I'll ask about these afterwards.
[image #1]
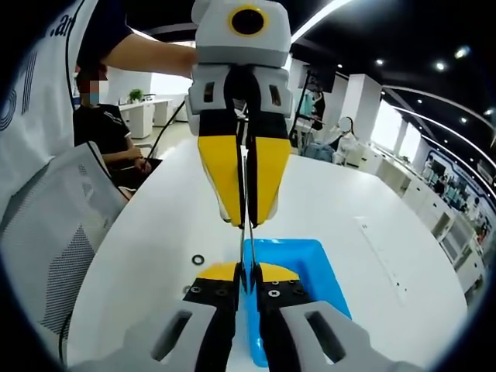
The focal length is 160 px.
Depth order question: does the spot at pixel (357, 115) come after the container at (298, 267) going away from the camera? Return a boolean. true
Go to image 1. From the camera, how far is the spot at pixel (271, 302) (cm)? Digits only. 6.2
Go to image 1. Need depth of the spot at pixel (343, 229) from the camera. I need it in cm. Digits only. 35.1
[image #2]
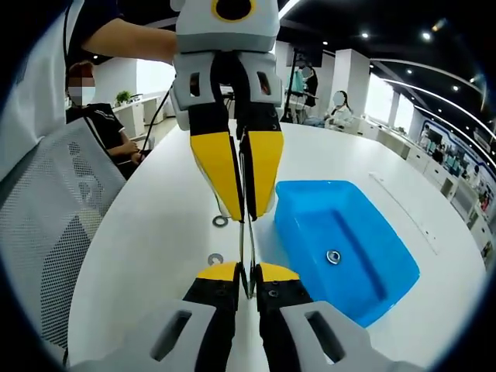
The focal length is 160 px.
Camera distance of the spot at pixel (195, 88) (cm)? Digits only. 8.9
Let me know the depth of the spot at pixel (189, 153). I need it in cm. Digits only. 35.3
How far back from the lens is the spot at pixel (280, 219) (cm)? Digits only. 18.3
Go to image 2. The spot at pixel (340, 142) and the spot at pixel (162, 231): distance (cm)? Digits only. 66.4
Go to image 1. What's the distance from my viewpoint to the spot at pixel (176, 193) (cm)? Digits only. 35.3
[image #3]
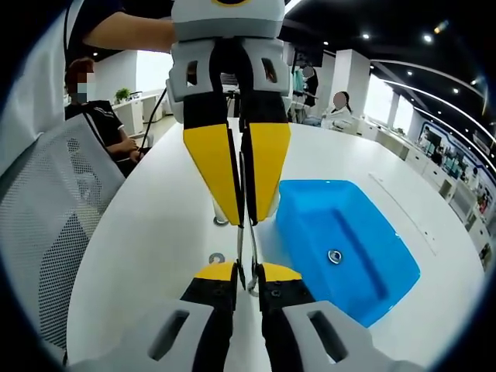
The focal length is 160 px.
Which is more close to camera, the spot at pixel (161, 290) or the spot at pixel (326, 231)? spot at pixel (161, 290)
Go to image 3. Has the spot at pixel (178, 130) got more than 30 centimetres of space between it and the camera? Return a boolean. true
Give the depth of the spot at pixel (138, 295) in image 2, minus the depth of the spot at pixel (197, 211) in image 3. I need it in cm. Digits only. -10.0
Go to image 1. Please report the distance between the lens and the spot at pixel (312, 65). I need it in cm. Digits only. 137.5
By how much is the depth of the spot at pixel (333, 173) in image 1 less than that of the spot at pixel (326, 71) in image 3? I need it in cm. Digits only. 247.9
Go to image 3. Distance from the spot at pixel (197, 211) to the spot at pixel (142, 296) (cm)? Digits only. 12.7
